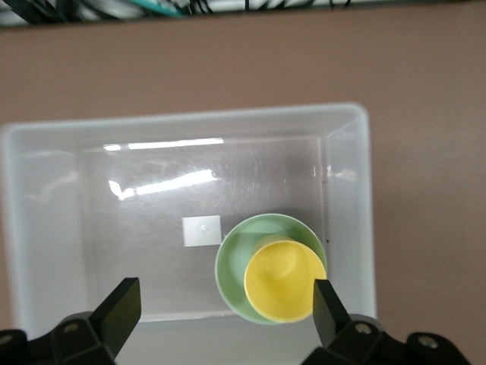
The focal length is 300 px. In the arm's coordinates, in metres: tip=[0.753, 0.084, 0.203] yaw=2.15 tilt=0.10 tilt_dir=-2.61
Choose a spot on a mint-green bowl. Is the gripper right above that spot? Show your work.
Mint-green bowl: pixel (235, 251)
Spot straight below the gripper: (236, 242)
Error right in the image ≈ -0.001 m
Error up in the image ≈ -0.009 m
Image right, in the arm's axes = (cos(yaw), sin(yaw)) = (cos(2.15), sin(2.15)) = (-0.547, 0.837)
Image up, in the arm's axes = (-sin(yaw), cos(yaw)) = (-0.837, -0.547)
Move = error right × image right + error up × image up = -0.001 × (-0.547, 0.837) + (-0.009) × (-0.837, -0.547) = (0.008, 0.004) m
Goal = tip + move = (0.753, 0.084) + (0.008, 0.004) = (0.761, 0.088) m
Length of the move = √(0.008² + 0.004²) = 0.009 m
Lined up (within 0.02 m)? 0.009 < 0.02, so yes
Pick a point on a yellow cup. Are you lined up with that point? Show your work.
Yellow cup: pixel (282, 270)
Spot straight below the gripper: (236, 242)
Error right in the image ≈ 0.050 m
Error up in the image ≈ -0.029 m
Image right, in the arm's axes = (cos(yaw), sin(yaw)) = (cos(2.15), sin(2.15)) = (-0.547, 0.837)
Image up, in the arm's axes = (-sin(yaw), cos(yaw)) = (-0.837, -0.547)
Move = error right × image right + error up × image up = 0.050 × (-0.547, 0.837) + (-0.029) × (-0.837, -0.547) = (-0.003, 0.058) m
Goal = tip + move = (0.753, 0.084) + (-0.003, 0.058) = (0.750, 0.142) m
Length of the move = √((-0.003)² + 0.058²) = 0.058 m
Lined up (within 0.02 m)? 0.058 ≥ 0.02, so no
